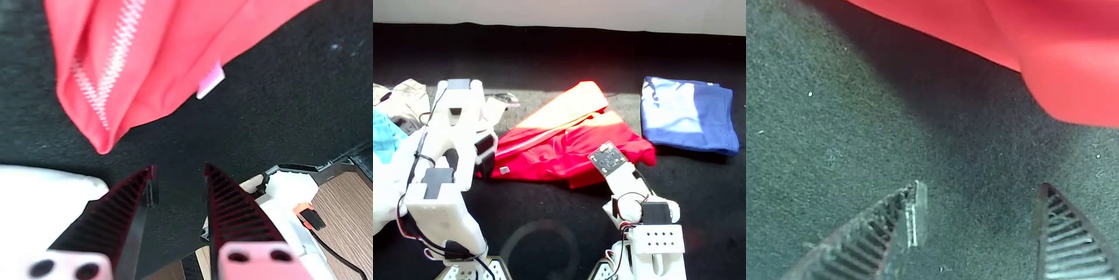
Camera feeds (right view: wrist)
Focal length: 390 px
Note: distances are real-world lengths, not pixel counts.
The distance of the spot at pixel (892,162) from the spot at pixel (821,89) is about 3.9 cm.
The range from the camera to the spot at pixel (852,94) is 15.2 cm.
The spot at pixel (817,198) lies at roughly 15.7 cm from the camera.
From the lens, the spot at pixel (839,23) is about 14.6 cm away.
Going straight from the spot at pixel (839,23) to the spot at pixel (817,198) covers 6.8 cm.
